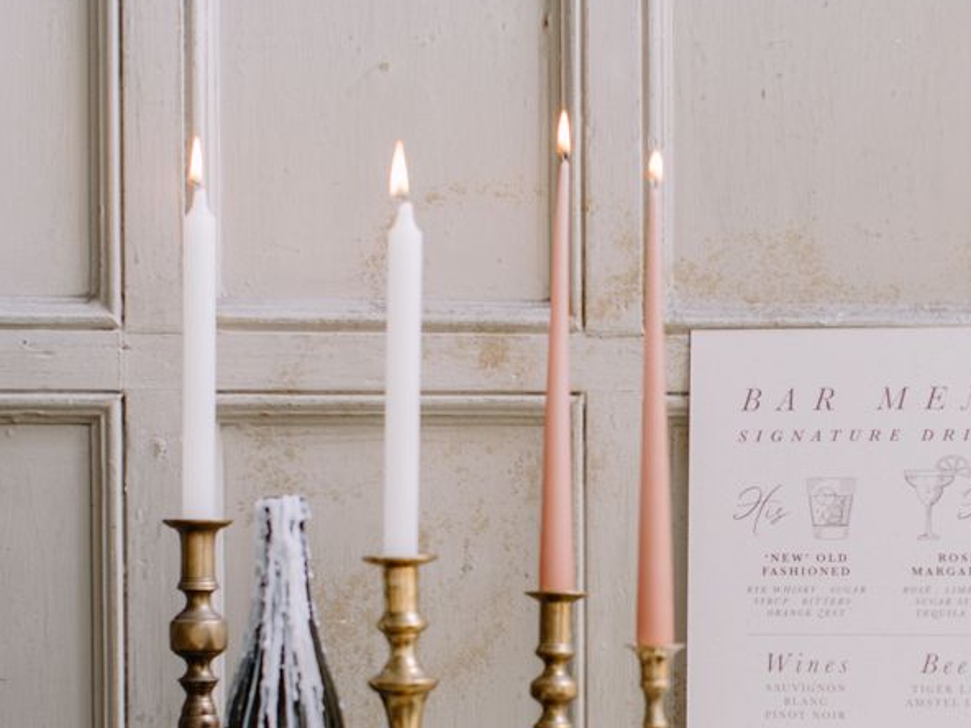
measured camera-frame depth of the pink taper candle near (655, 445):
148 centimeters
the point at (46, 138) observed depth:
171 centimeters
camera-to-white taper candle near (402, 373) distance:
149 centimeters
